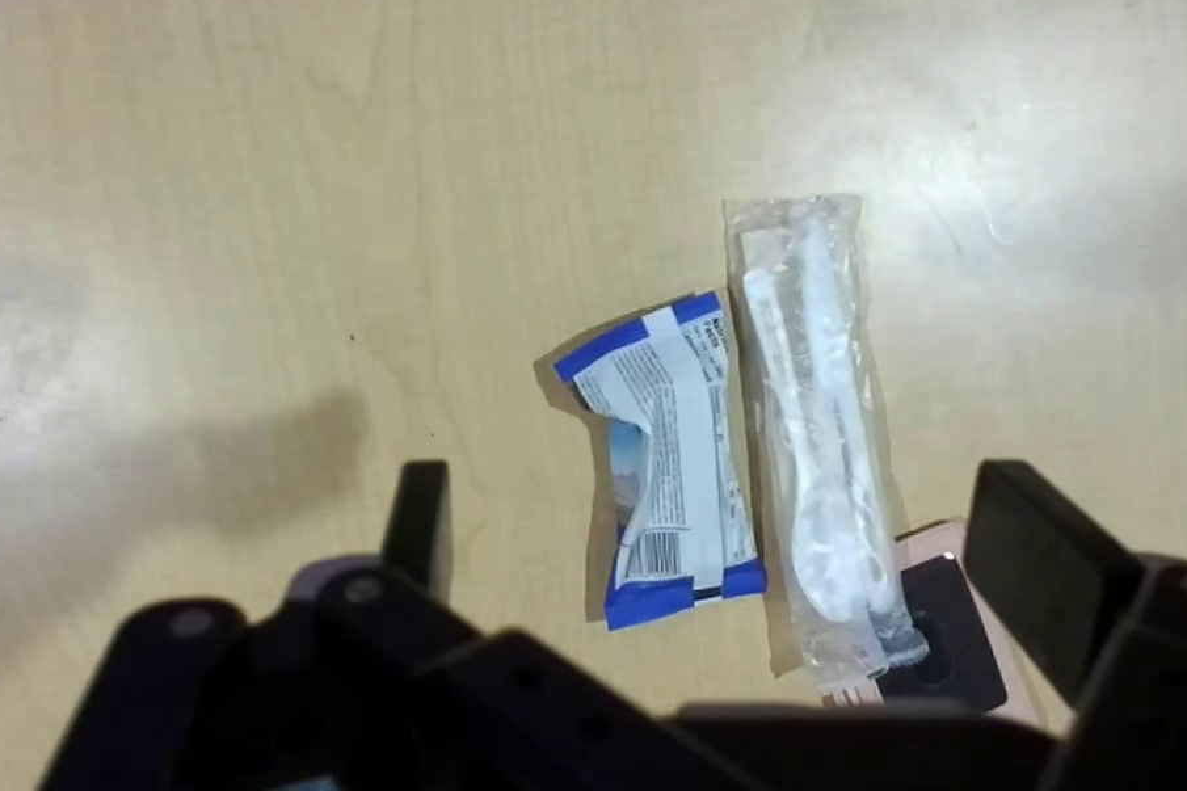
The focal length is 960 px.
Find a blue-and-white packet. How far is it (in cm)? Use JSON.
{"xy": [689, 467], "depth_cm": 38.6}
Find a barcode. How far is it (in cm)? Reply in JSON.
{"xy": [659, 551], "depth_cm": 40.0}
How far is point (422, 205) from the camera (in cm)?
39.4
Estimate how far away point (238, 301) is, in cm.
40.0
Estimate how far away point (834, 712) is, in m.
0.098
